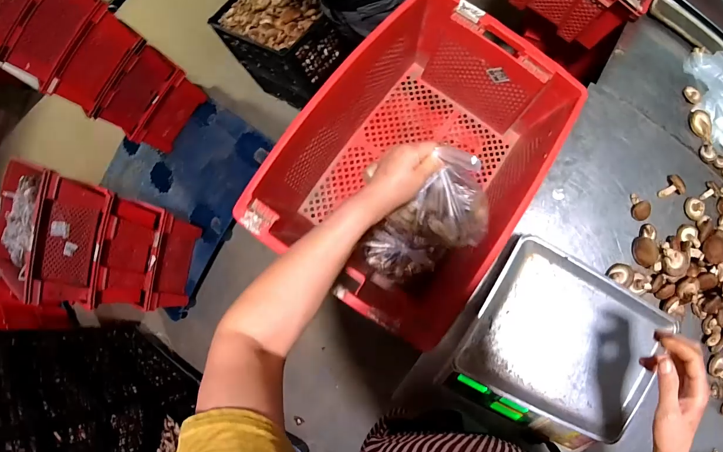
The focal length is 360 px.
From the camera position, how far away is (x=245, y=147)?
166.7cm

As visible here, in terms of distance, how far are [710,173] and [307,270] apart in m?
0.866

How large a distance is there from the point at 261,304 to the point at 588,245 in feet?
1.901

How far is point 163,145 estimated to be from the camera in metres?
1.770

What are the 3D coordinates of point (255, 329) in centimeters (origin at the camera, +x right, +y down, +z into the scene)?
(-11.1, 10.4, 34.9)

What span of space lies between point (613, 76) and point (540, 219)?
0.412m

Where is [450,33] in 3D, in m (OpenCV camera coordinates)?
(0.185, -0.438, 0.718)

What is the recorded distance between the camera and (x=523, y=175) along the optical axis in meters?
0.689

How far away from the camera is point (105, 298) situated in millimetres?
1074

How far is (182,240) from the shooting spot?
1.553 meters

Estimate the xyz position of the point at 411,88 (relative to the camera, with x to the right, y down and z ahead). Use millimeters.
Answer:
(127, -381, 944)

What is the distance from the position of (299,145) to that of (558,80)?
54.2 cm

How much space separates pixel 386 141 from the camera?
95.2cm

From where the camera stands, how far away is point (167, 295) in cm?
147.4

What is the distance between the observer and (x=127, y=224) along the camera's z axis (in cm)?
115.1

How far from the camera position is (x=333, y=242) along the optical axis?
417 mm

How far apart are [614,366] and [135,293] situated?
1.555m
